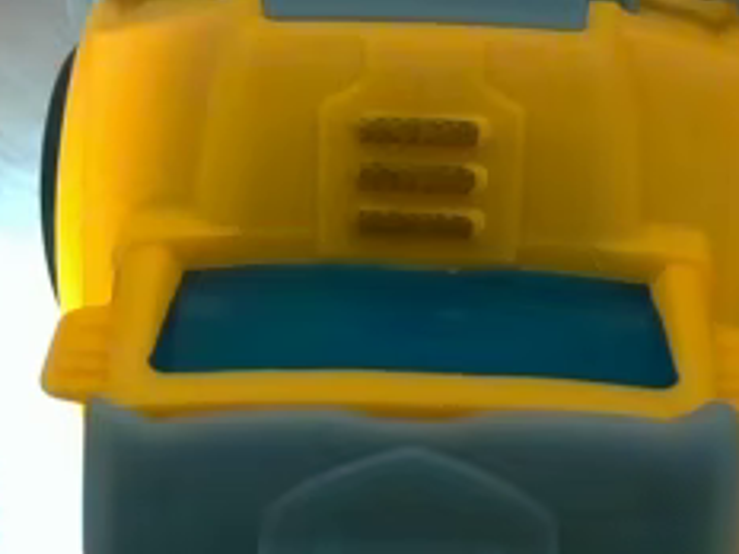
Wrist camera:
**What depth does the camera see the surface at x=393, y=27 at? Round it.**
Around 0.07 metres.

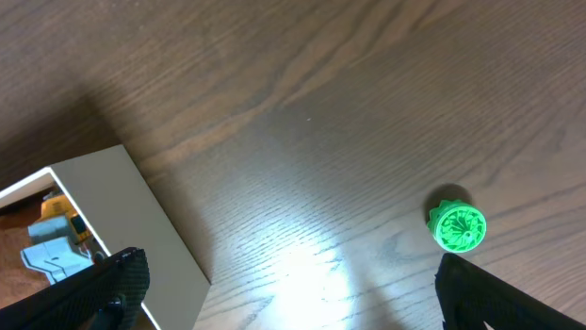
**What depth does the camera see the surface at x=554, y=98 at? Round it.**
Around 0.31 metres.

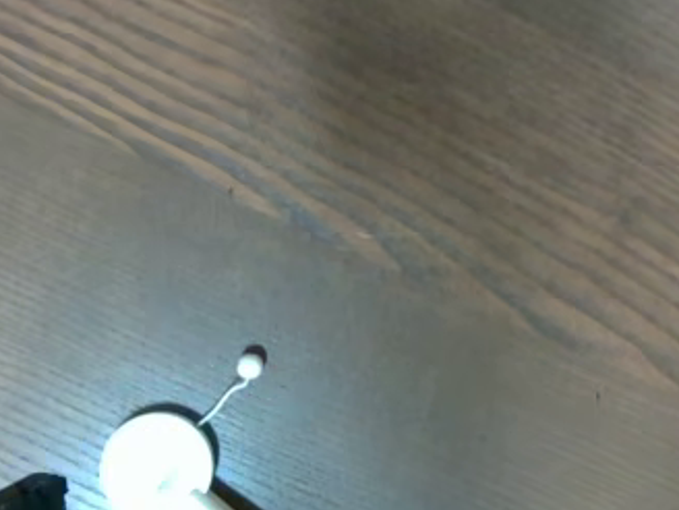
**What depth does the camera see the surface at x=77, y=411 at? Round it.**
Around 0.32 metres.

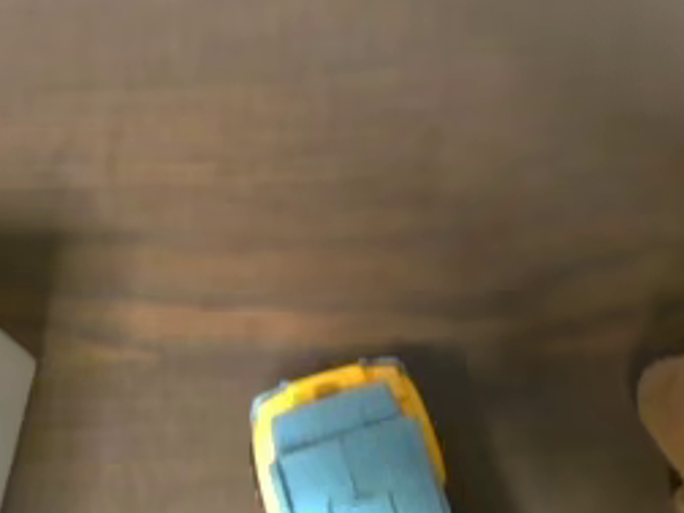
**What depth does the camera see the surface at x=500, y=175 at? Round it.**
Around 0.37 metres.

